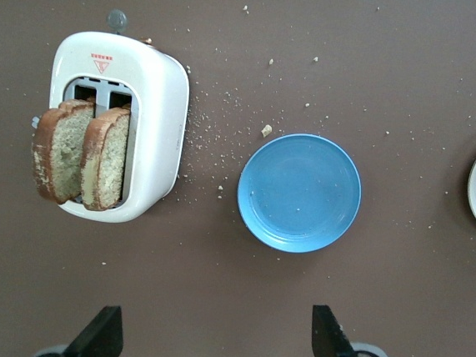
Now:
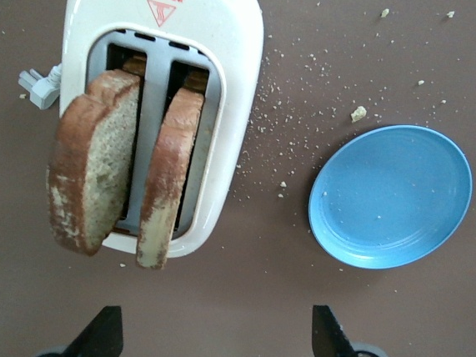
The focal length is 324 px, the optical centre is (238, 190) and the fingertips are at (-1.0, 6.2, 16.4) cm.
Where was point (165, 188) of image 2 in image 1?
[92, 148]
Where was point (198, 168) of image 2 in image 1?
[131, 156]
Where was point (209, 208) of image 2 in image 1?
[141, 183]
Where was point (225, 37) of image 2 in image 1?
[137, 76]
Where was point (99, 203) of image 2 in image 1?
[63, 169]
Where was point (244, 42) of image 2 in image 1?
[148, 78]
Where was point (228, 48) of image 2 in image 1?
[139, 82]
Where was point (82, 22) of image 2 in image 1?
[61, 75]
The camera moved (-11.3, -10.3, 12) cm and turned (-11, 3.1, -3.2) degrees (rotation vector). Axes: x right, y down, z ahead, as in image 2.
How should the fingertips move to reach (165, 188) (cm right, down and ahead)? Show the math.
In image 1: (92, 148)
Lens distortion: small
Corrected for the turn = (92, 148) rotated by (11, -3.1, 3.2) degrees = (67, 71)
Shift in y = 71 − 188 = -117 px
Pixels from centre = 71 − 190 = -119 px
Depth = (focal length × move down − pixels from centre × move ahead) / shift = (324 × (-10.3) − (-119) × 12) / (-117) = (-3337.2 − (-1428)) / (-117) = -1909.2 / (-117) = 16.3 cm
Right of the camera = (x − centre x) × depth / focal length = (165 − 238) × 16.3 / 324 = -3.7 cm
Down from the camera = (y − centre y) × depth / focal length = (188 − 190) × 16.3 / 324 = -0.1 cm
From the fingertips = (right, down, depth) − fingertips = (-3.7, -0.1, 16.3) − (-1.0, 6.2, 16.4) = (-2.7, -6.3, -0.1) cm
Between the fingers? no
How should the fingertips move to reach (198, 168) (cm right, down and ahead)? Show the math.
In image 1: (131, 156)
Lens distortion: small
Corrected for the turn = (131, 156) rotated by (11, -3.1, 3.2) degrees = (110, 83)
Shift in x = 110 − 198 = -88 px
Pixels from centre = 110 − 238 = -128 px
Depth = (focal length × move right − pixels from centre × move ahead) / shift = (324 × (-11.3) − (-128) × 12) / (-88) = (-3661.2 − (-1536)) / (-88) = -2125.2 / (-88) = 24.1 cm
Right of the camera = (x − centre x) × depth / focal length = (198 − 238) × 24.1 / 324 = -3.0 cm
Down from the camera = (y − centre y) × depth / focal length = (168 − 190) × 24.1 / 324 = -1.6 cm
From the fingertips = (right, down, depth) − fingertips = (-3.0, -1.6, 24.1) − (-1.0, 6.2, 16.4) = (-2.0, -7.8, 7.7) cm
Between the fingers? no
